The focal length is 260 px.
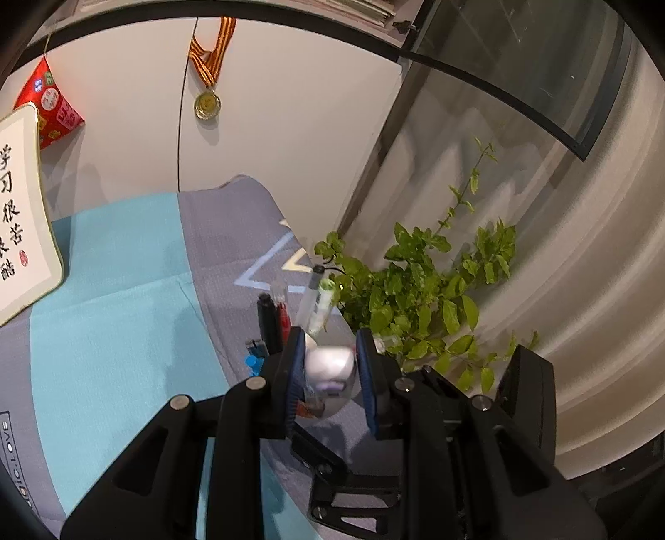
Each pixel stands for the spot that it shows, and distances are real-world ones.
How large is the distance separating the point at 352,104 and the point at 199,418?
685mm

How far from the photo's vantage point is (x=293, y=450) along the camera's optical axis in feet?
0.397

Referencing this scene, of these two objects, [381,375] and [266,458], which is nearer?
[381,375]

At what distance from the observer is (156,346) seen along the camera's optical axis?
7.97 inches

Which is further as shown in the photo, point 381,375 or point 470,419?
point 381,375

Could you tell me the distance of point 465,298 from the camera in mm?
504

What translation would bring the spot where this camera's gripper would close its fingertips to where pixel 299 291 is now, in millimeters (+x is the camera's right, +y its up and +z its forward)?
(-42, 11, 179)

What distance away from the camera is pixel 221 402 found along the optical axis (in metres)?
0.072

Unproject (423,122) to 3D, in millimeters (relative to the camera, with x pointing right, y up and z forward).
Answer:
(263, 437, 621)

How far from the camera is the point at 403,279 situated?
18.84 inches

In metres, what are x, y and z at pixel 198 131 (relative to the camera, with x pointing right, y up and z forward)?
(-0.293, 0.303, 0.433)

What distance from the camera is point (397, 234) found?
544 millimetres

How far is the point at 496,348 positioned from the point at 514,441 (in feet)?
2.239

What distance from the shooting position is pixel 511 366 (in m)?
0.112

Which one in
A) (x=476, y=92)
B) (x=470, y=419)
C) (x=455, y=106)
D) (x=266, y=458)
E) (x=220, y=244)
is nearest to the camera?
(x=470, y=419)

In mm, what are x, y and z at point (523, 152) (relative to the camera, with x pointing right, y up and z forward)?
(423, 266, 407)

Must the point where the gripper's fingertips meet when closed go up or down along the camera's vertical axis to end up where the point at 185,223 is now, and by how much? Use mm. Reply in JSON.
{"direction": "up", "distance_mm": 104}

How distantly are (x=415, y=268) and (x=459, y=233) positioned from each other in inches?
9.42

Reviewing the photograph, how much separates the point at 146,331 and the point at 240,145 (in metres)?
0.469

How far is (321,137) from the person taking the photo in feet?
1.955

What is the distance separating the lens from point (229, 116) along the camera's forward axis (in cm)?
44.5

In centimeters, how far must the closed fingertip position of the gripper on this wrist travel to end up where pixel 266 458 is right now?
14.8

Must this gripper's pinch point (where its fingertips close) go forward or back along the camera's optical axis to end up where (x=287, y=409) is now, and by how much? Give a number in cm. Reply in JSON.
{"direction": "back", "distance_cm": 5.9}

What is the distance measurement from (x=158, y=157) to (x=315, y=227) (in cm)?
55.2

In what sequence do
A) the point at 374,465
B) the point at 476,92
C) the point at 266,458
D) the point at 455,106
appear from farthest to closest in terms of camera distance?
the point at 455,106 → the point at 476,92 → the point at 374,465 → the point at 266,458

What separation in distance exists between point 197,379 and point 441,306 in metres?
0.522
